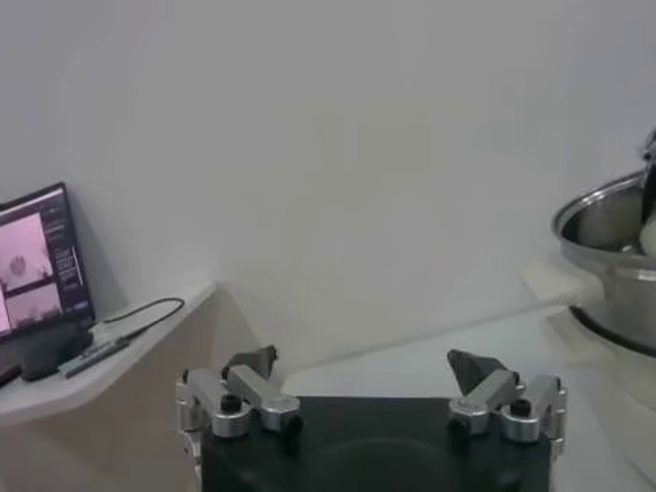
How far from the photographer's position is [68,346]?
571mm

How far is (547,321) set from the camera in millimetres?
410

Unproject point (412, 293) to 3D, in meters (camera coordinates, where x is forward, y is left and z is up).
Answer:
(0.732, -0.142, -0.079)

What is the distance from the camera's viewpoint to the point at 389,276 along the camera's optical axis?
0.732 m

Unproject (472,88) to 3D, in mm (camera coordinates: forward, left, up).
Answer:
(642, -214, 232)

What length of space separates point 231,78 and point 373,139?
0.245 meters

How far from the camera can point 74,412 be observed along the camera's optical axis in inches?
36.14

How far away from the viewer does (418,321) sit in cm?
74.1

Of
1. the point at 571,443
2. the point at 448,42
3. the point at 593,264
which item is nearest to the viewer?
the point at 593,264

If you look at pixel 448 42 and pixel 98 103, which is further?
pixel 98 103

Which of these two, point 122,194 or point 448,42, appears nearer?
point 448,42

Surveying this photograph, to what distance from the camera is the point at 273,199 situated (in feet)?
2.415

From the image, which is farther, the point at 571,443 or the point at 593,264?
the point at 571,443

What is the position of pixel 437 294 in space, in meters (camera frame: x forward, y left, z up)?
(0.725, -0.183, -0.081)

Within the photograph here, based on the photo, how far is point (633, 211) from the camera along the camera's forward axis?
439 millimetres

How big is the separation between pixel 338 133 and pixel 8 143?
59.0 cm

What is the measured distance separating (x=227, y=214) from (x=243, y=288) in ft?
0.434

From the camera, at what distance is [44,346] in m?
0.572

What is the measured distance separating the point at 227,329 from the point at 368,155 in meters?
0.400

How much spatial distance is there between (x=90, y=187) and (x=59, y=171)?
0.205 ft

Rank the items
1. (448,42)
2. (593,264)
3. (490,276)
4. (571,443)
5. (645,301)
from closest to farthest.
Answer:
1. (645,301)
2. (593,264)
3. (571,443)
4. (448,42)
5. (490,276)

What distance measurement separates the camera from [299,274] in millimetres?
760

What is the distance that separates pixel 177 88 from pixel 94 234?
1.004 ft
